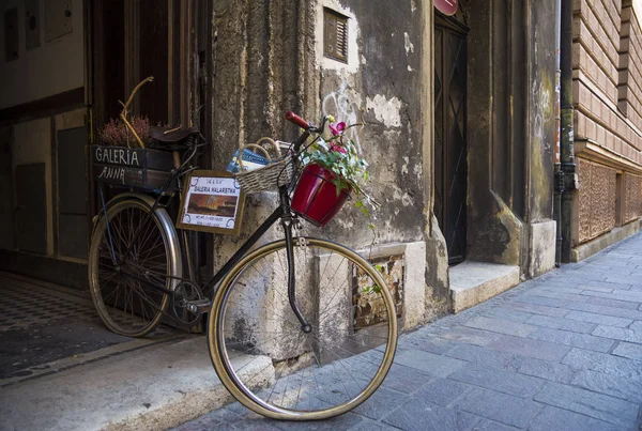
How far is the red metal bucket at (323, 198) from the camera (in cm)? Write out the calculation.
Endpoints: (332, 172), (302, 217)
Physical size ≈ 24.1 cm
Size in the image = √((332 - 302)² + (217 - 172)²) = 54 px
Focal length ≈ 510 px
Depth = focal length × physical size / size in the image = 510 × 24.1 / 54 = 227.6 cm
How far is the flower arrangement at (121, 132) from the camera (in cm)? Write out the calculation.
Endpoints: (98, 130), (150, 132)
Physical size ≈ 32.8 cm
Size in the image = √((150 - 98)² + (132 - 130)²) = 52 px
Depth = focal length × physical size / size in the image = 510 × 32.8 / 52 = 321.7 cm
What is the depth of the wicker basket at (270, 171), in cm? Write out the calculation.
Endpoints: (235, 174), (292, 173)
Physical size ≈ 26.3 cm
Size in the image = √((292 - 235)² + (174 - 173)²) = 57 px
Depth = focal length × physical size / size in the image = 510 × 26.3 / 57 = 235.3 cm
